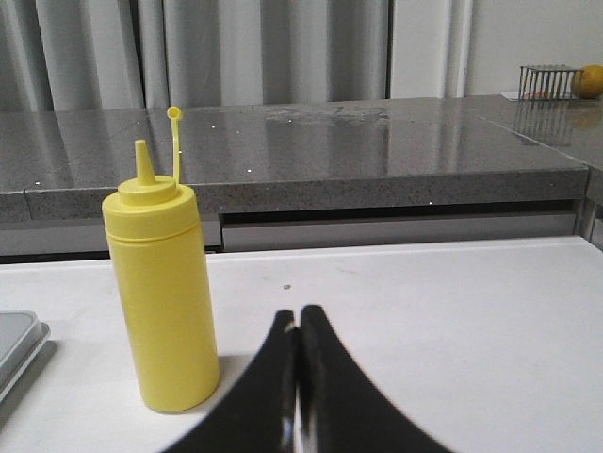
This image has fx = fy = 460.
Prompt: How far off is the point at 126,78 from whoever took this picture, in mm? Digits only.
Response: 1100

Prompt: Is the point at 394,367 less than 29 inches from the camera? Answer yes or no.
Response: Yes

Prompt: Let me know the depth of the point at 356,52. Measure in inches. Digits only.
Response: 44

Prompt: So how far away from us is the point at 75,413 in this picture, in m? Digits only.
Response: 0.36

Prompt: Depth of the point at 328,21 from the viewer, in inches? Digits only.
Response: 42

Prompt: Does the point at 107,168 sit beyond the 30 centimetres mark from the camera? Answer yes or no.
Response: Yes

